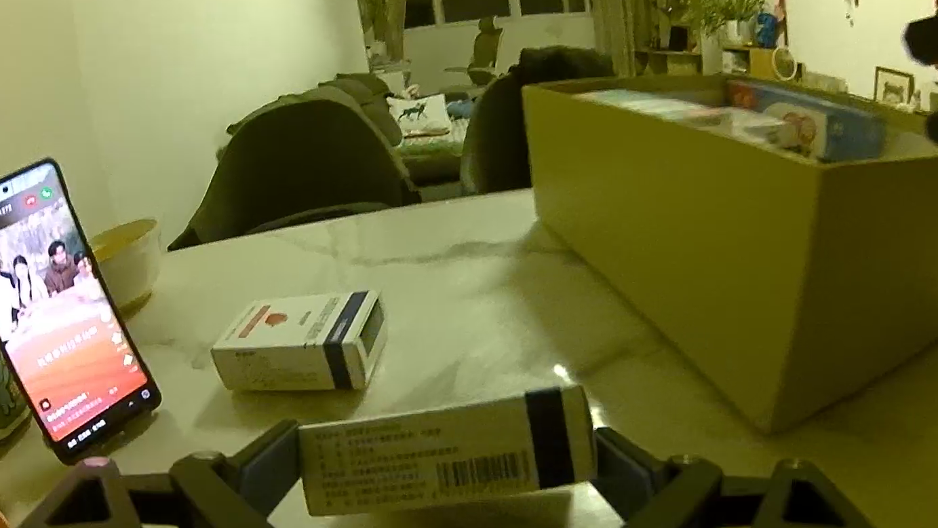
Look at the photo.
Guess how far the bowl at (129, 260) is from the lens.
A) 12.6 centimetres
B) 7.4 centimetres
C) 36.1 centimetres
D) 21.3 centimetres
C)
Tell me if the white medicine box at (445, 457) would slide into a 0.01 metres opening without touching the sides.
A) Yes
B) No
B)
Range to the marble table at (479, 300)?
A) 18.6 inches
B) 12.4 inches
B)
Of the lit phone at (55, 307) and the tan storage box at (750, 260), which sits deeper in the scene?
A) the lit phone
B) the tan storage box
A)
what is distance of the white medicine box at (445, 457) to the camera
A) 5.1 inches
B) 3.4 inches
A)
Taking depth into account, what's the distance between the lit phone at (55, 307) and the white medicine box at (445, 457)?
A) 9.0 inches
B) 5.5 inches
A)
